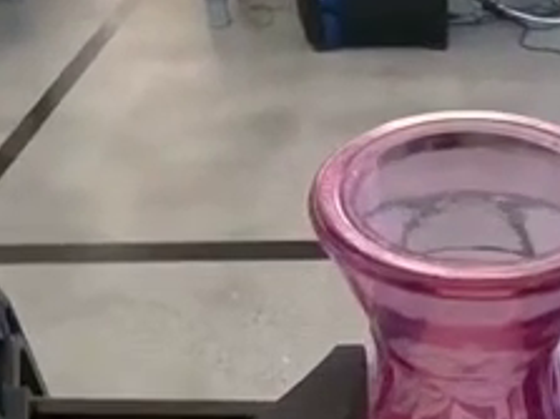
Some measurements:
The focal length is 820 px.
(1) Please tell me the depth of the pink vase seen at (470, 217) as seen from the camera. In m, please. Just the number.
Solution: 0.089
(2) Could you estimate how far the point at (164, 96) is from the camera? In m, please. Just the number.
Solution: 2.277
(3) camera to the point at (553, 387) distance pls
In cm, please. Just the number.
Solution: 8.8
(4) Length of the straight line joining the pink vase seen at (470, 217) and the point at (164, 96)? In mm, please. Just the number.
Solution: 2234
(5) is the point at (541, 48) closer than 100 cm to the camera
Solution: no
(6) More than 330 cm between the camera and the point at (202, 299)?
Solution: no
